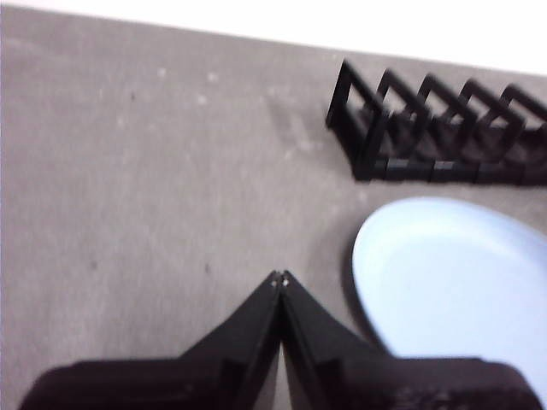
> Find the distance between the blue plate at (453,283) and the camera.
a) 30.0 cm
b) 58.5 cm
a
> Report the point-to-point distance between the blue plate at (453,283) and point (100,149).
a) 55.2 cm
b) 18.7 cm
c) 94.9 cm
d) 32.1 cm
d
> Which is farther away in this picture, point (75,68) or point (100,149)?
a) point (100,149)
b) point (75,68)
b
